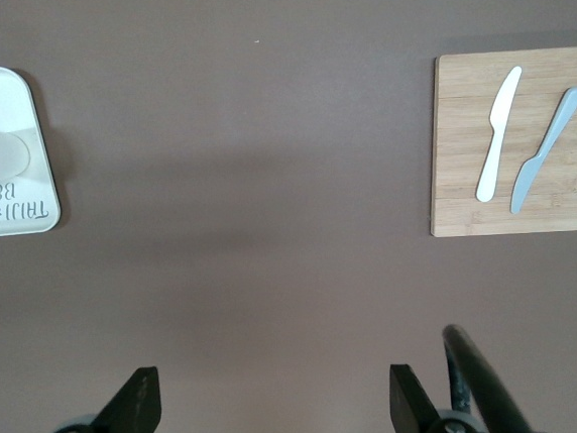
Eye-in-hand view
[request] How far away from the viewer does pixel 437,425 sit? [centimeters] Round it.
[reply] 10 centimeters.
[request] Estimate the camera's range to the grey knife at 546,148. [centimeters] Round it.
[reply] 51 centimeters.
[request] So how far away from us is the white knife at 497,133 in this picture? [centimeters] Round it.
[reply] 50 centimeters.
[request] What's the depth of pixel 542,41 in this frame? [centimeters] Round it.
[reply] 49 centimeters.
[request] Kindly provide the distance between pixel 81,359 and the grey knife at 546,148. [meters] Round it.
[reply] 0.75 meters.
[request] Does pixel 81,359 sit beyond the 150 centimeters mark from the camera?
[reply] No.
